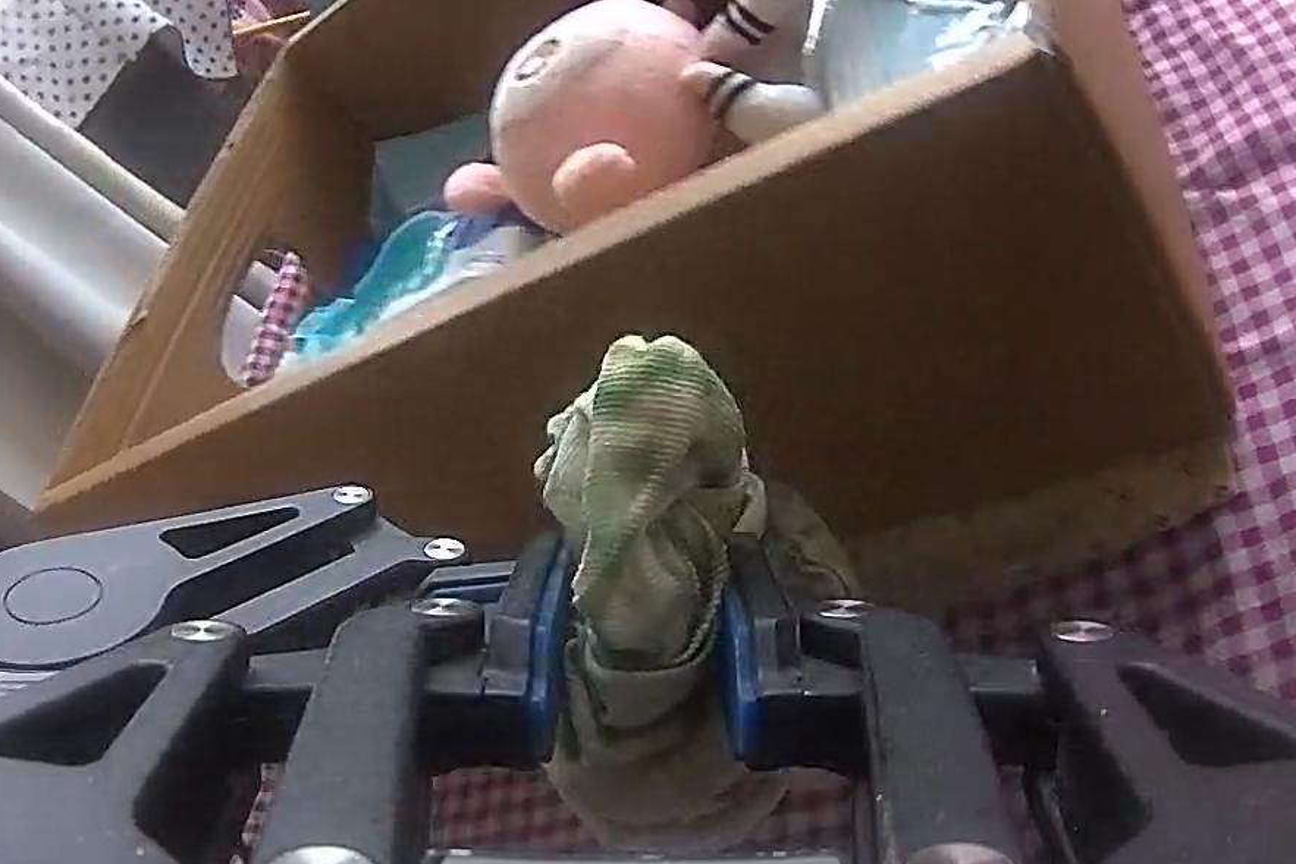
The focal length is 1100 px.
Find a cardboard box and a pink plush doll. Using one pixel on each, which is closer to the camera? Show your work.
Cardboard box: pixel (947, 298), depth ≈ 19.9 cm
Pink plush doll: pixel (614, 100), depth ≈ 34.5 cm
Depths: 19.9 < 34.5
Closer to the camera: cardboard box
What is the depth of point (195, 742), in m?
0.074
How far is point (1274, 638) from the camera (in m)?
0.188
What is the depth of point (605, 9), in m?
0.368
